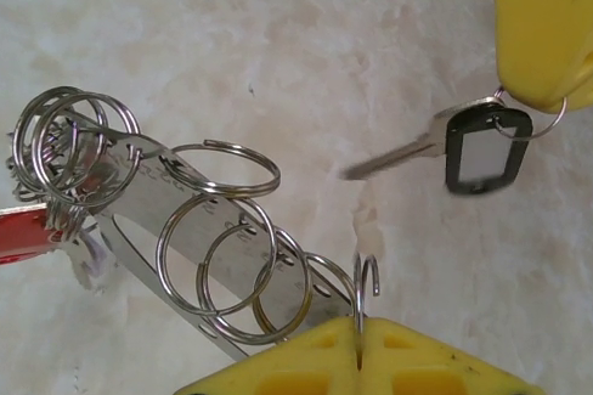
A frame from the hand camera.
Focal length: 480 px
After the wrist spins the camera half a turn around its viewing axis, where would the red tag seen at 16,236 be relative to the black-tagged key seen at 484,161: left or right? right
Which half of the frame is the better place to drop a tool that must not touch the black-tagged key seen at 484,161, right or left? left
